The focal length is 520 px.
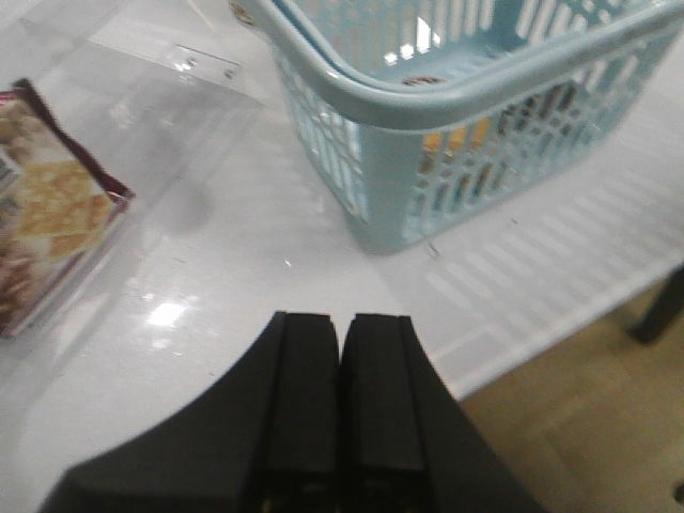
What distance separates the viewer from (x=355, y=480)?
0.236 ft

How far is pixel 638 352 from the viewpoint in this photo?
1.216 metres

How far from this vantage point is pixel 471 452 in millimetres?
74

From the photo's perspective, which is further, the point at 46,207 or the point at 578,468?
the point at 578,468

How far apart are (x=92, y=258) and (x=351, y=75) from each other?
271mm

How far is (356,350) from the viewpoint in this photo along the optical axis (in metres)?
0.098

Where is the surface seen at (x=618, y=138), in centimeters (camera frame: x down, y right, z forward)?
(-8.8, 25.7, 49.3)

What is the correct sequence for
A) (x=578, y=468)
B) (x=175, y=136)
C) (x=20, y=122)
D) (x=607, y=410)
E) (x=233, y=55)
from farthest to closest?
(x=607, y=410)
(x=578, y=468)
(x=233, y=55)
(x=175, y=136)
(x=20, y=122)

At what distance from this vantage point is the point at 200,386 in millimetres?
367

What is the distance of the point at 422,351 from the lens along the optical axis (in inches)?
3.93

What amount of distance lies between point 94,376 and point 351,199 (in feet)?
0.746

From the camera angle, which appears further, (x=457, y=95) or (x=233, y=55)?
(x=233, y=55)

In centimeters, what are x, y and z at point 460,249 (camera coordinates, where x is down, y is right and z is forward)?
(1.4, 9.5, 42.7)

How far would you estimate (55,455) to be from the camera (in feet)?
1.125

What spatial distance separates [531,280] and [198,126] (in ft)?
1.112

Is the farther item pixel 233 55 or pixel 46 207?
pixel 233 55

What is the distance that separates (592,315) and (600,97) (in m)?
0.160

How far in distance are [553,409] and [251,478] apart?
122.5 cm

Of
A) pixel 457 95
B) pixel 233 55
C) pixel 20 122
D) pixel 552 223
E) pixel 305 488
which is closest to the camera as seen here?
pixel 305 488

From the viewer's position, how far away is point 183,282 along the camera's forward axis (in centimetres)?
41.5

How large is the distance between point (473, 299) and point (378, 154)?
0.151 metres

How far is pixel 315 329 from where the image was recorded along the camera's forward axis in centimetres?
10.8

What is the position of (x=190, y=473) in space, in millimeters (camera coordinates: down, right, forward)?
(30, -19, 65)
